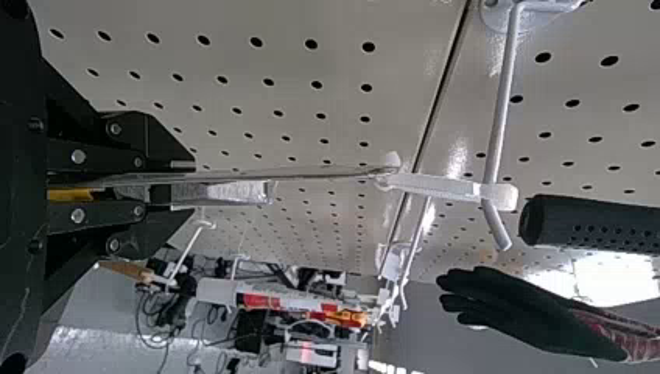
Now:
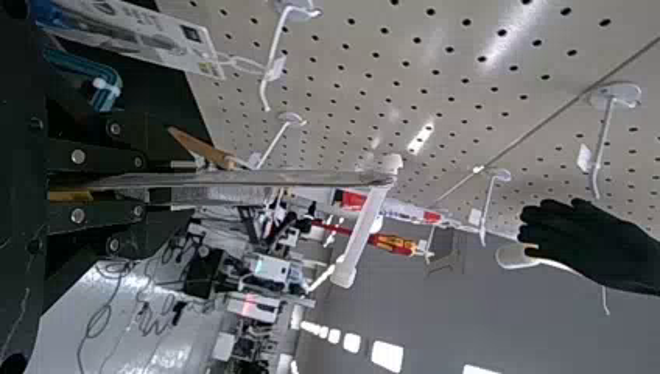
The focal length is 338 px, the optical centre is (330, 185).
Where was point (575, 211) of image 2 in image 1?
[478, 280]
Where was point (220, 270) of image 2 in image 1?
[267, 322]
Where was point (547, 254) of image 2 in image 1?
[478, 321]
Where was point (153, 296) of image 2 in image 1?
[204, 357]
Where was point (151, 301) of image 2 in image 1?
[203, 363]
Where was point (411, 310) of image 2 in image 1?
[469, 342]
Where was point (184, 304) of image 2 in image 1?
[238, 360]
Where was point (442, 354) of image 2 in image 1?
out of view
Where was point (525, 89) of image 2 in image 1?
[355, 189]
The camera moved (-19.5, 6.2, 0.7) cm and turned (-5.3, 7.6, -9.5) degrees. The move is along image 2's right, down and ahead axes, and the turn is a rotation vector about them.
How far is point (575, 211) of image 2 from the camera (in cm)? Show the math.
Match in image 1: (478, 280)
Lens distortion: small
Corrected for the turn = (478, 280) rotated by (5.3, -7.6, 9.5) degrees = (411, 262)
Parallax in x = 411 - 575 = -164 px
Pixels from centre = 411 - 330 = 81 px
Depth = (focal length × move right - pixels from centre × move ahead) / parallax = (338 × (-19.5) - 81 × 0.7) / (-164) = (-6591 - 56.7) / (-164) = -6647.7 / (-164) = 40.5 cm
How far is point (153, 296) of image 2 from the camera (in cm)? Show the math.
Match in image 1: (204, 357)
Lens distortion: small
Corrected for the turn = (204, 357) rotated by (5.3, -7.6, 9.5) degrees = (131, 302)
Parallax in x = 131 - 153 = -22 px
Pixels from centre = 131 - 330 = -199 px
Depth = (focal length × move right - pixels from centre × move ahead) / parallax = (338 × (-19.5) - (-199) × 0.7) / (-22) = (-6591 - (-139.3)) / (-22) = -6451.7 / (-22) = 293.3 cm
